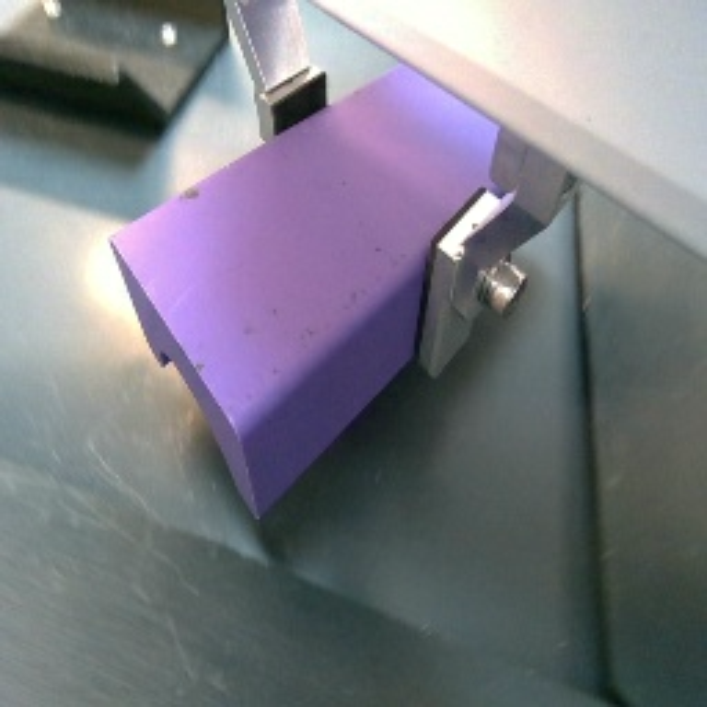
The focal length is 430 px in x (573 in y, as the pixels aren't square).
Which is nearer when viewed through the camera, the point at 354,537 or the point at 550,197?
the point at 550,197

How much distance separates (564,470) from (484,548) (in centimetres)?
3.7

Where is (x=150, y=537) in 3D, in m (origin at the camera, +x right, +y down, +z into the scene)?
(-0.053, 0.037, 0.115)

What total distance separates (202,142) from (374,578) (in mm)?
180

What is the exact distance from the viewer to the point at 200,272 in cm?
11.4

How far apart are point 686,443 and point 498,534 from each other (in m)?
0.06

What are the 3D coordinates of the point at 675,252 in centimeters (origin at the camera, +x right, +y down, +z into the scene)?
(11.6, -2.7, 15.0)

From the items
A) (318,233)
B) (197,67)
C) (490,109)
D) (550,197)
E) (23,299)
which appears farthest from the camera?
(197,67)

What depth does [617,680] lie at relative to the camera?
0.11 m

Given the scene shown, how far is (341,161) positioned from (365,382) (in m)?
0.06

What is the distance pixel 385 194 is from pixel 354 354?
0.04 meters

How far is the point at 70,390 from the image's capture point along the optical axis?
0.15 meters

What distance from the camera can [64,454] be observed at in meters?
0.14

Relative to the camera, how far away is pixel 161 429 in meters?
0.15

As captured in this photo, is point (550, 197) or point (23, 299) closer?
point (550, 197)

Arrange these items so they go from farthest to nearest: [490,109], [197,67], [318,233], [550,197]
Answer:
[197,67] → [318,233] → [550,197] → [490,109]

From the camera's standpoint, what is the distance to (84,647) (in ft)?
0.27

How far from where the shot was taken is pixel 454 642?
0.393 feet

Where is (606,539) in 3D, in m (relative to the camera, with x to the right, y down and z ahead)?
(0.077, 0.041, 0.125)

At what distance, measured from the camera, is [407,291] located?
11.8 cm

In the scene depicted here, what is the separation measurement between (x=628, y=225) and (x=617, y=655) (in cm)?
12.2

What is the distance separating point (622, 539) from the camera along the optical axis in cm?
12.2

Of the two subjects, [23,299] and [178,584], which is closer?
[178,584]
